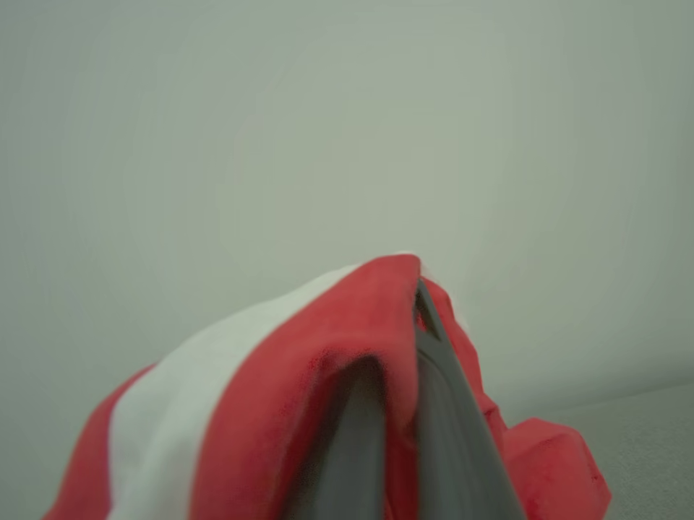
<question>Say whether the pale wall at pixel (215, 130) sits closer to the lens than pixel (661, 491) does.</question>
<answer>no</answer>
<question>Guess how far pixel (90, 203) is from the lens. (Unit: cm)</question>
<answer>40.2 cm</answer>
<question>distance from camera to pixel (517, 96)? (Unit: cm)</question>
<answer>36.9 cm</answer>
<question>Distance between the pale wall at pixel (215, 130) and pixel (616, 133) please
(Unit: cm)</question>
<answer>45.3 cm</answer>
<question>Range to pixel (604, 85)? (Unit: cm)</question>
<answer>36.3 cm</answer>
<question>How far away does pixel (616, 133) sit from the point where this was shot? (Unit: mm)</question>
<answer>383 mm</answer>
